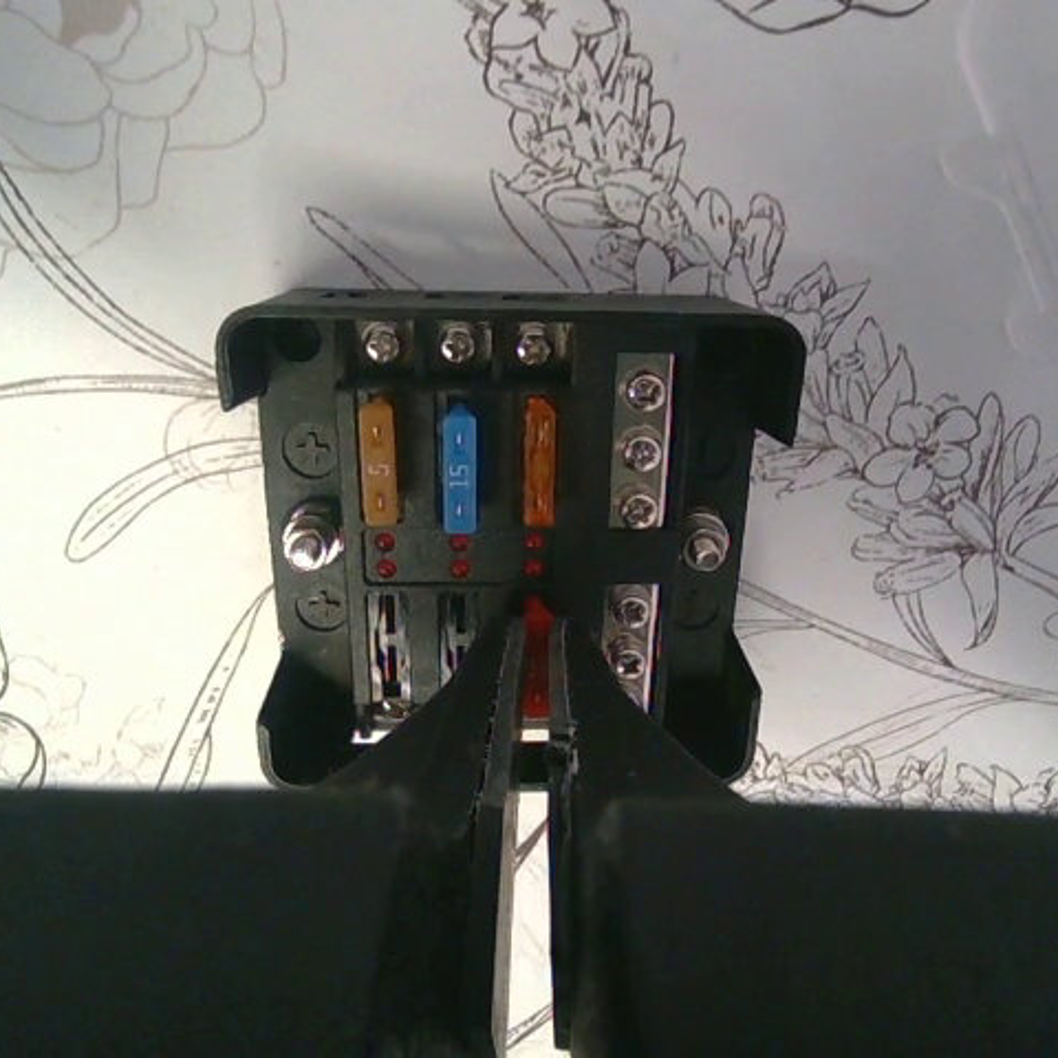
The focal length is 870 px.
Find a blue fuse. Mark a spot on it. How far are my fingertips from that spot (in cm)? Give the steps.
Where the fingertips would meet: pixel (511, 639), depth: about 14.9 cm
Blue fuse: pixel (461, 428), depth: about 13.8 cm
Forward = object depth - fingertip depth = 13.8 - 14.9 = -1.1 cm
Right of the fingertips: about -0.8 cm
Down from the fingertips: about -3.5 cm
Distance = sqrt(forward^2 + right^2 + down^2) = sqrt((-1.1)^2 + (-0.8)^2 + (-3.5)^2) = 3.8 cm
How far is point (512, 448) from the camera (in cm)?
14.5
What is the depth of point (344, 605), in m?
0.157
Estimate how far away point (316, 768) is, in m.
0.157
